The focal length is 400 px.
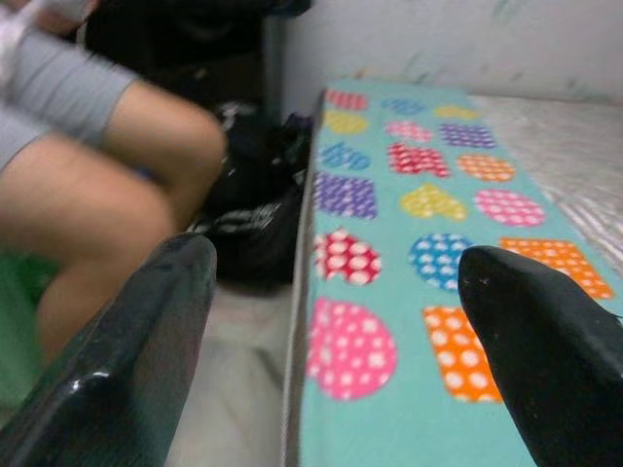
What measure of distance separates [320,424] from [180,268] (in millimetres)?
354

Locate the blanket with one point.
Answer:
(428, 292)

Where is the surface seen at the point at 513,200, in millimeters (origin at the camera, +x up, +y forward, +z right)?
(62, 766, 383)

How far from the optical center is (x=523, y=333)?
7.5 cm

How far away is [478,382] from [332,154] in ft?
1.841

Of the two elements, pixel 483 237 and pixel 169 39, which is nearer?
pixel 483 237

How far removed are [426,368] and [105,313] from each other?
43.6cm

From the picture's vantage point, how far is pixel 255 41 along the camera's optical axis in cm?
91.9

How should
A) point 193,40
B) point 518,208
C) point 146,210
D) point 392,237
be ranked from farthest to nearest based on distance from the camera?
1. point 193,40
2. point 518,208
3. point 392,237
4. point 146,210

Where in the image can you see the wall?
(438,39)

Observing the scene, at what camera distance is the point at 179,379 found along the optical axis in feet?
0.251

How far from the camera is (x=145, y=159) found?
0.619 m

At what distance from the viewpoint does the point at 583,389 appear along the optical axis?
2.37 inches

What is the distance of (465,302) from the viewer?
0.329 ft

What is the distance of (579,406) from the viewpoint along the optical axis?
0.061 m

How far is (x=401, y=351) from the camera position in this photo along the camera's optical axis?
0.460 meters

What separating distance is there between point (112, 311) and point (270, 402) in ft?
2.788

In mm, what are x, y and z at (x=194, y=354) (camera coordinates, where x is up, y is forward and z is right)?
(-26, 86, -26)

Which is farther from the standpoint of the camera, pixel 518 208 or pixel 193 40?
pixel 193 40
